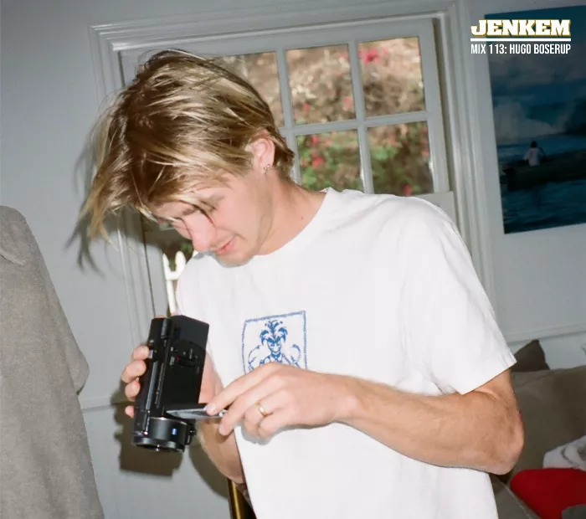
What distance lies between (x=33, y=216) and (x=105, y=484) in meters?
0.99

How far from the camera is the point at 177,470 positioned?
8.15 ft

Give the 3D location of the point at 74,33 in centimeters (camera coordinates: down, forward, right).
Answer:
(-77, 232, -74)

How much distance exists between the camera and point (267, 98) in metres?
2.52

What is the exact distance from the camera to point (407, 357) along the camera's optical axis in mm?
979

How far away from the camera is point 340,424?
0.99 meters

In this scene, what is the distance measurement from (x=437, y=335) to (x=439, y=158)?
1.80 meters

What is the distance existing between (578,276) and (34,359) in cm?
199

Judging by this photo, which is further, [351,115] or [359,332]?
[351,115]

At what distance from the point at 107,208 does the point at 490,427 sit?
0.61 metres

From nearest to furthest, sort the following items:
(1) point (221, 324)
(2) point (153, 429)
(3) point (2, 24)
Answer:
(2) point (153, 429), (1) point (221, 324), (3) point (2, 24)

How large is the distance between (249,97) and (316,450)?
527mm

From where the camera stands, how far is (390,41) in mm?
2549

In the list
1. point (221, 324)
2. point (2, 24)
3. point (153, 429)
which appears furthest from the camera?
point (2, 24)

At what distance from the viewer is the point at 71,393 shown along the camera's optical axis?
5.45 ft

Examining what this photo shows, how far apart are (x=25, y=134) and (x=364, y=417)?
1.89 metres

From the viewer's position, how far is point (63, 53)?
7.61ft

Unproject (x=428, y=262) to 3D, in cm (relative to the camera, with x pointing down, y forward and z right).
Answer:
(0, 93, 18)

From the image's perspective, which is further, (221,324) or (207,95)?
(221,324)

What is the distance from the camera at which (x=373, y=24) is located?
2.50 m

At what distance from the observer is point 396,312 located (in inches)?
38.2

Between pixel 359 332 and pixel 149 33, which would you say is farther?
pixel 149 33

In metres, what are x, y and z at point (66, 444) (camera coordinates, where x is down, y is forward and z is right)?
(0.43, 1.59, -0.53)
